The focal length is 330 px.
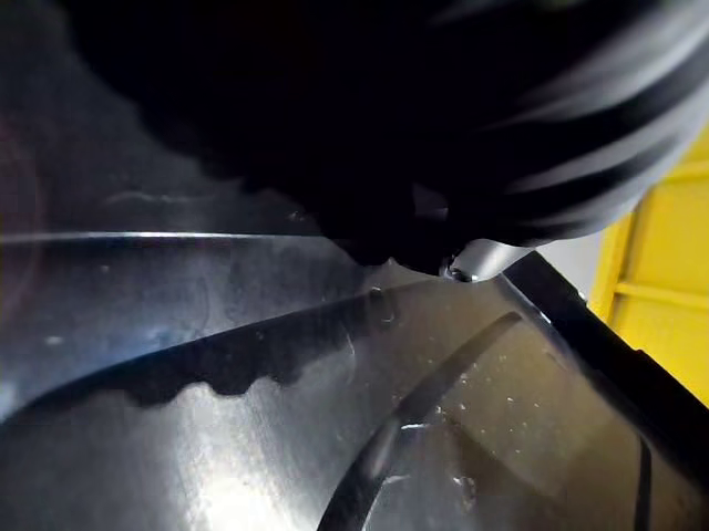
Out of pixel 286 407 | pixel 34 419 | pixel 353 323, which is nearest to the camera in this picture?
pixel 34 419

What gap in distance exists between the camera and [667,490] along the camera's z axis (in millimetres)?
138

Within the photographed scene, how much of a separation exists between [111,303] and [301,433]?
56 mm

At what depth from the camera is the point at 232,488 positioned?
74mm

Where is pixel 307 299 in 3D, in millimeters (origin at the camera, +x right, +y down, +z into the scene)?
(-18, 7, 105)

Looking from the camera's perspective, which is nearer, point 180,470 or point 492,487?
point 180,470

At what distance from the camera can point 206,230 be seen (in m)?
0.098

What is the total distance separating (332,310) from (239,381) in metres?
0.035

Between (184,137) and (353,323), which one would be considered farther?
(353,323)

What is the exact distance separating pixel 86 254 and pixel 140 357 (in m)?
0.029

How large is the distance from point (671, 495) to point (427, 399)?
0.393 ft

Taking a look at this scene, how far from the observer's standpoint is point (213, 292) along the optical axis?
9.3 cm

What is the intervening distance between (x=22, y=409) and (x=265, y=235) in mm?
68

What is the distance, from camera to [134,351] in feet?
0.256

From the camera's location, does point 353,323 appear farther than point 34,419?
Yes

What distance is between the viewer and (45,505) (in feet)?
0.195

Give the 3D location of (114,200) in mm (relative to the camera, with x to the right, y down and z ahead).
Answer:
(-62, -19, 84)

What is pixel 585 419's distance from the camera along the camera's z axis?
151 millimetres

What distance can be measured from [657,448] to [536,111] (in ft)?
0.621

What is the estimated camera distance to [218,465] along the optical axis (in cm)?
7.5

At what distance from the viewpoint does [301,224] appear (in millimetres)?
114

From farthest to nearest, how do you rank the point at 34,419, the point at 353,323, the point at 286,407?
the point at 353,323
the point at 286,407
the point at 34,419

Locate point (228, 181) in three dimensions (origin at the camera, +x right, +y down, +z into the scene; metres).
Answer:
(-0.038, -0.027, 0.096)
